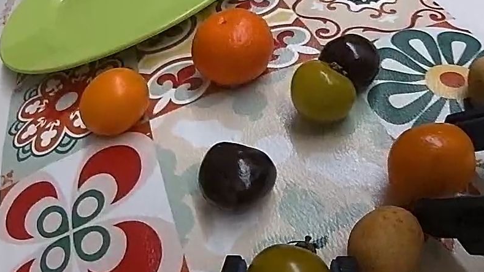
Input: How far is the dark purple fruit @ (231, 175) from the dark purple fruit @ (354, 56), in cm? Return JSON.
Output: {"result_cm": 8.0}
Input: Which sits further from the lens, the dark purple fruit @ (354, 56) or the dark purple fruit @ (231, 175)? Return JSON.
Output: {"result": "dark purple fruit @ (354, 56)"}
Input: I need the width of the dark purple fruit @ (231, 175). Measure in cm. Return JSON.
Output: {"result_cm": 2.8}
